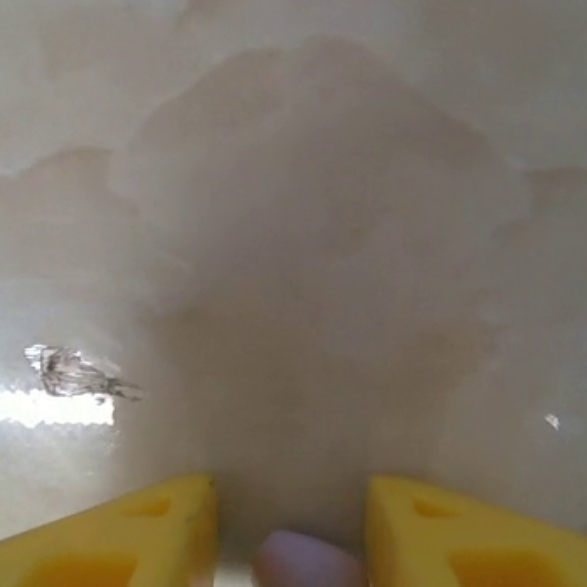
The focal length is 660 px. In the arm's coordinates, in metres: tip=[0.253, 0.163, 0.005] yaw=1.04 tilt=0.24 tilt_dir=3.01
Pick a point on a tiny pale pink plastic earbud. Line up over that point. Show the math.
Tiny pale pink plastic earbud: pixel (310, 584)
Spot straight below the gripper: (294, 505)
Gap right in the image ≈ 0.003 m
Gap up in the image ≈ -0.007 m
Image right, in the arm's axes = (cos(yaw), sin(yaw)) = (cos(1.04), sin(1.04)) = (0.506, 0.862)
Image up, in the arm's axes = (-sin(yaw), cos(yaw)) = (-0.862, 0.506)
Move = gap right × image right + gap up × image up = 0.003 × (0.506, 0.862) + (-0.007) × (-0.862, 0.506) = (0.008, -0.001) m
New position = tip + move = (0.253, 0.163) + (0.008, -0.001) = (0.261, 0.162) m
Distance to move = √(0.008² + (-0.001)²) = 0.008 m
Already lined up (within 0.02 m)? 0.008 < 0.02, so yes
